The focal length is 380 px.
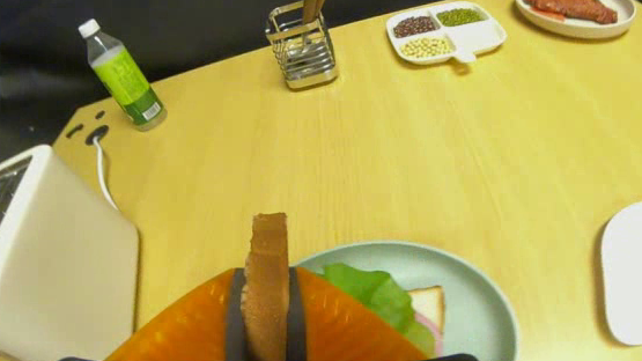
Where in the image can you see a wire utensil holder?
[303,46]

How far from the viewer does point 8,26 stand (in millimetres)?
531

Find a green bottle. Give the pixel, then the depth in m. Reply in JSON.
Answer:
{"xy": [124, 79], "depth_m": 0.490}

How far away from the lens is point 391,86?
17.77 inches

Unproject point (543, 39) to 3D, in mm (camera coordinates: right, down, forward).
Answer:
(315, -203, 424)

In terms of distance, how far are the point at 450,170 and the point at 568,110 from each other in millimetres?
161

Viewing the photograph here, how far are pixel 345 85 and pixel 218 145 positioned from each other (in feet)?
0.616

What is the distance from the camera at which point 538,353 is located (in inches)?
8.06

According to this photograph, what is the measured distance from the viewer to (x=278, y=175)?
1.294 ft

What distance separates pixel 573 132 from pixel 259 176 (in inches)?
13.12

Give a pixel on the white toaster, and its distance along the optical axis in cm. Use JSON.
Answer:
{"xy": [35, 266], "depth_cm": 19.3}

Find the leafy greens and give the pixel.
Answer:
(374,289)

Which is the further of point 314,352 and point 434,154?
point 434,154

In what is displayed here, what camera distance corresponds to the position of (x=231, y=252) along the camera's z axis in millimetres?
336

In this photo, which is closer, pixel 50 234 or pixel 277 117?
pixel 50 234

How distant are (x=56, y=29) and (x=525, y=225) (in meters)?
0.851

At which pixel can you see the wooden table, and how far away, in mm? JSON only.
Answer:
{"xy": [445, 156], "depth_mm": 354}

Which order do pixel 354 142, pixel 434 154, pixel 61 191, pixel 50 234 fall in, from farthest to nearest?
1. pixel 354 142
2. pixel 434 154
3. pixel 61 191
4. pixel 50 234

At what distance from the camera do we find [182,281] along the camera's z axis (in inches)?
12.59

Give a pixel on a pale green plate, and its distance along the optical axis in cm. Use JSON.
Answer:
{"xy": [474, 295], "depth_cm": 23.8}

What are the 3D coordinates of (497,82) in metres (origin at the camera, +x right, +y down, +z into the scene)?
(0.212, -0.122, 0.399)

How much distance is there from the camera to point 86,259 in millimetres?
250

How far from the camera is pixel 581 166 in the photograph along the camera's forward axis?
293 mm
